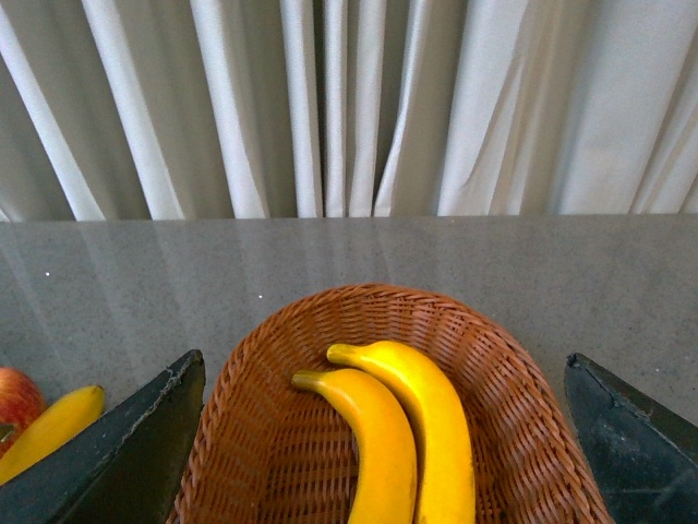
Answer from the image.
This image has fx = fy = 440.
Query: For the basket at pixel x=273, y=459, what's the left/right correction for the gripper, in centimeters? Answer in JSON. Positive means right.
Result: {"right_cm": -6.5}
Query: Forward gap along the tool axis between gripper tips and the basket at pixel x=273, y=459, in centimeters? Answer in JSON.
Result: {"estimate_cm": 13.0}
